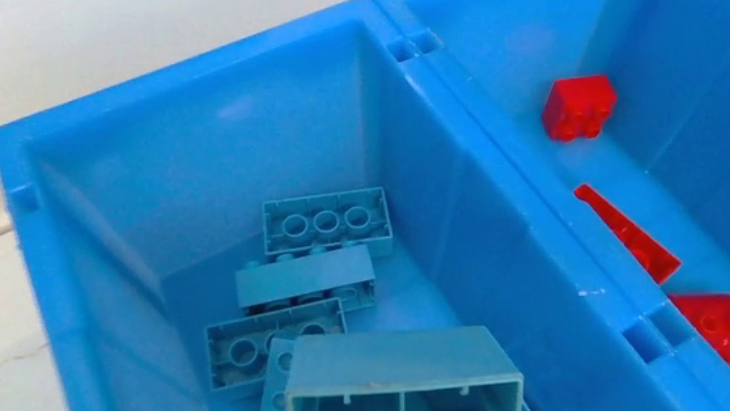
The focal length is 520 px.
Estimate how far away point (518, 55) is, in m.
0.268
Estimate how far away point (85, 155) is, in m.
0.187
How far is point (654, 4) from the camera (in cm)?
25.3
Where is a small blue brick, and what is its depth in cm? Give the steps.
Position in the image: (330, 220)
Edges: (265, 236), (388, 220)
Size in the image = sqrt((388 - 265)**2 + (236 - 220)**2) = 124 px
Real size ~ 6.2 cm
Distance = focal length * real size / size in the image = 520 * 6.2 / 124 = 26.0 cm
